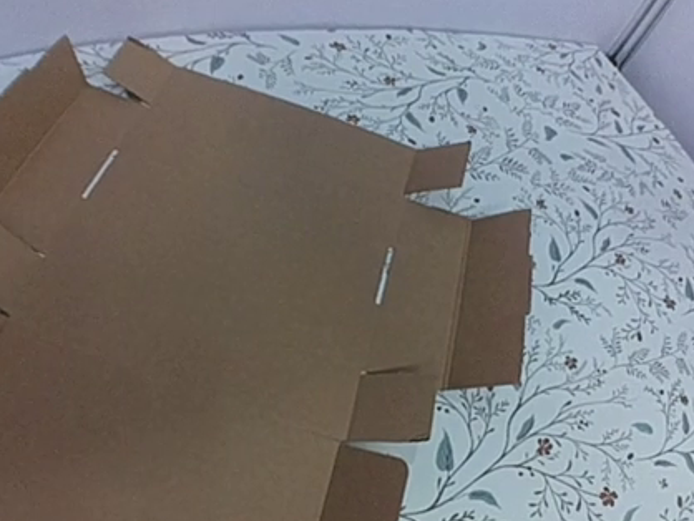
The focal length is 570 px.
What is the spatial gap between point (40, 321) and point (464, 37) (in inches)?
24.47

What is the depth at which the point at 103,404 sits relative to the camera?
344mm

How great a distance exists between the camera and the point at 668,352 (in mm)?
505

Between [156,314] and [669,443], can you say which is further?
[669,443]

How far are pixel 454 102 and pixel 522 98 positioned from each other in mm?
110

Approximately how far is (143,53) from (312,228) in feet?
0.809

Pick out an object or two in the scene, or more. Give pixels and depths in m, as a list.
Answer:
- paper box [205, 337]: 0.391 m

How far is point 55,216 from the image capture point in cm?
41.0

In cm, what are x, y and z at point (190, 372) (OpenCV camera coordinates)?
(-10.8, 7.6, 37.4)

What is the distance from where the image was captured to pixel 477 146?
590mm

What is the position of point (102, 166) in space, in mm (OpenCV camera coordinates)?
(-209, -81, 450)

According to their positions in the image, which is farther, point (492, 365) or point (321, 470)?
point (492, 365)

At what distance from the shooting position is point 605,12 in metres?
0.783

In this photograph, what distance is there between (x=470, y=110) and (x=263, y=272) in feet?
1.102

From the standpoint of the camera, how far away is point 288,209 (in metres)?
0.474

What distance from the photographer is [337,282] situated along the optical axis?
1.468 ft

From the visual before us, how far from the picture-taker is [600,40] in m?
0.846

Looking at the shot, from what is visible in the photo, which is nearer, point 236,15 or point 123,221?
point 123,221
